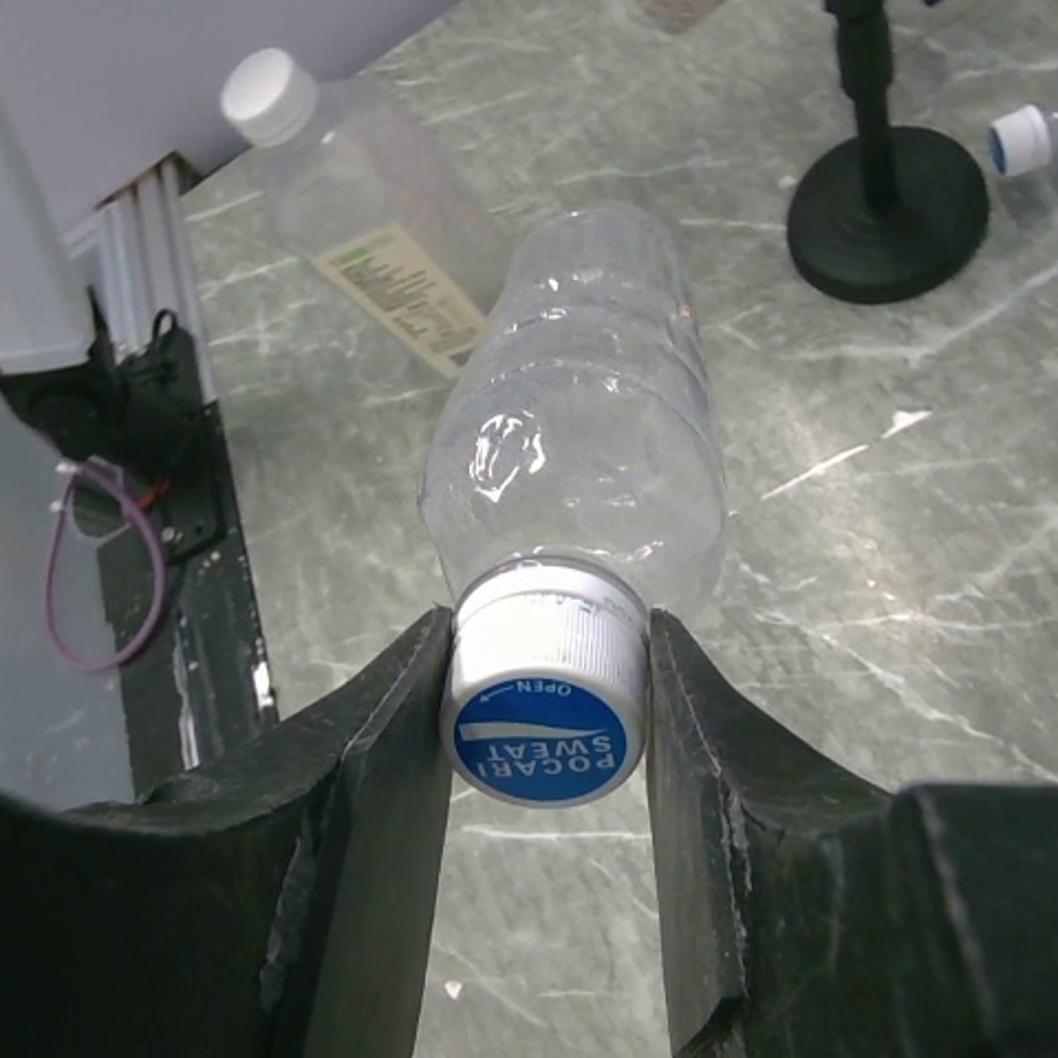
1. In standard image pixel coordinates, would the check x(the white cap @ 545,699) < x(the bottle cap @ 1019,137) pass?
yes
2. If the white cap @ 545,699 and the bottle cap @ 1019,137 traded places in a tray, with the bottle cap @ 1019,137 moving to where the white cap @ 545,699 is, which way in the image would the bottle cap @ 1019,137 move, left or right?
left
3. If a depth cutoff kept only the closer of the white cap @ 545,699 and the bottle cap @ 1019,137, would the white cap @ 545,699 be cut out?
no
